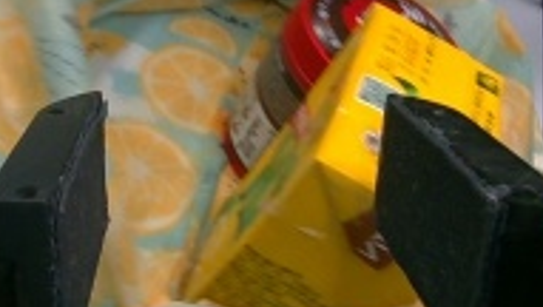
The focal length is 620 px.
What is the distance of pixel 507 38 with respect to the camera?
0.237m

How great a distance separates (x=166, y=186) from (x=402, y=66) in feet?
0.366

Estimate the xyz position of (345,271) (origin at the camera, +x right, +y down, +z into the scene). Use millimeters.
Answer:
(16, 27, 146)

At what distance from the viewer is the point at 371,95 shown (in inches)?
5.61

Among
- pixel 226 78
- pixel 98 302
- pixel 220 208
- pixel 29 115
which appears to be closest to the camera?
pixel 98 302

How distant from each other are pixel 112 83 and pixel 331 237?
0.143 metres

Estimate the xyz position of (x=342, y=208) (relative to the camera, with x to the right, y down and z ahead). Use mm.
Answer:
(14, 12, 133)

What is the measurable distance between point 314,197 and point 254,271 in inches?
1.29

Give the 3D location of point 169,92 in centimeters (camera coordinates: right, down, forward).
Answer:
(-4.4, -2.6, 25.9)

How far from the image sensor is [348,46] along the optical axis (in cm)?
17.1

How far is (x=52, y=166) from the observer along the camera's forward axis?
77mm

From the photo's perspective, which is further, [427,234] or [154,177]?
[154,177]

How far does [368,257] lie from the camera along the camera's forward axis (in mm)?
141

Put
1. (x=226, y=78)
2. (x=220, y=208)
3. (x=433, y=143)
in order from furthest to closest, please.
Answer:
(x=226, y=78), (x=220, y=208), (x=433, y=143)

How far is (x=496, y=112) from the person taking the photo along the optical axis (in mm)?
161

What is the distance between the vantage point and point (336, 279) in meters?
0.148

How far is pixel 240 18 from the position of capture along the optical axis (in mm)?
306

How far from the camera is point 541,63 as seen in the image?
1.333 feet

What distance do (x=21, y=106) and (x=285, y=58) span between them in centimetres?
9.7

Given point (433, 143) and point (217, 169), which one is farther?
point (217, 169)

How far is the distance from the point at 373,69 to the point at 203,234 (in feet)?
0.337

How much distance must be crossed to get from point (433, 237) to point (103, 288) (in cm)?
7.2
